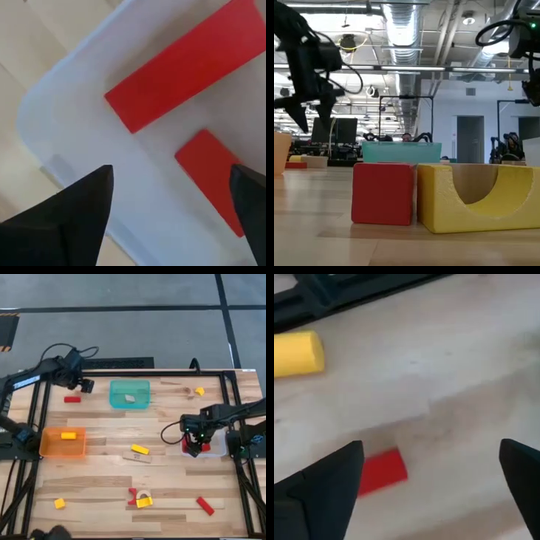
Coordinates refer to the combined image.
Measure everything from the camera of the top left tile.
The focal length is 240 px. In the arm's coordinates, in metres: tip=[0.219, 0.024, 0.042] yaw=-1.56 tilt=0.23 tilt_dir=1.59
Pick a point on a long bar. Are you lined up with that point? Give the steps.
Long bar: pixel (190, 65)
Spot straight below the gripper: (183, 134)
Gap right in the image ≈ 0.003 m
Gap up in the image ≈ 0.045 m
Image right, in the arm's axes = (cos(yaw), sin(yaw)) = (cos(-1.56), sin(-1.56)) = (0.011, -1.000)
Image up, in the arm's axes = (-sin(yaw), cos(yaw)) = (1.000, 0.011)
Move = gap right × image right + gap up × image up = 0.003 × (0.011, -1.000) + 0.045 × (1.000, 0.011) = (0.045, -0.003) m
Goal = tip + move = (0.219, 0.024) + (0.045, -0.003) = (0.264, 0.021) m
Distance to move = √(0.045² + (-0.003)²) = 0.045 m
Lined up (within 0.02 m)? 0.045 ≥ 0.02, so no
